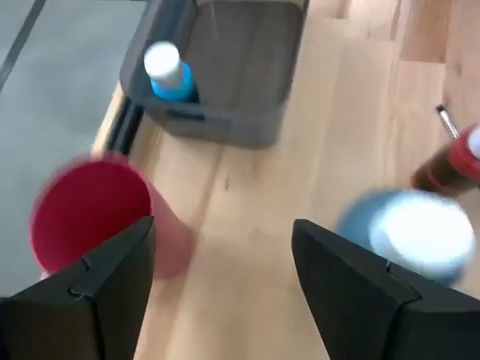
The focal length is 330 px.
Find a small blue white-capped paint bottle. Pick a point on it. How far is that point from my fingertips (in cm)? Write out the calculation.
Where the fingertips would meet: pixel (226, 239), depth ≈ 11.0 cm
Small blue white-capped paint bottle: pixel (168, 71), depth ≈ 24.0 cm
Forward = object depth - fingertip depth = 24.0 - 11.0 = 13.0 cm
Right of the fingertips ≈ -3.1 cm
Down from the fingertips ≈ -10.2 cm
Total distance = √(forward² + right² + down²) = √(13.0² + (-3.1)² + (-10.2)²) = 16.8 cm
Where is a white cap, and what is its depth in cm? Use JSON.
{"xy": [421, 231], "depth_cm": 11.2}
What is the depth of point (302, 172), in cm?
29.3
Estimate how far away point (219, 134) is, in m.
0.294
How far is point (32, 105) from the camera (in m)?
1.511
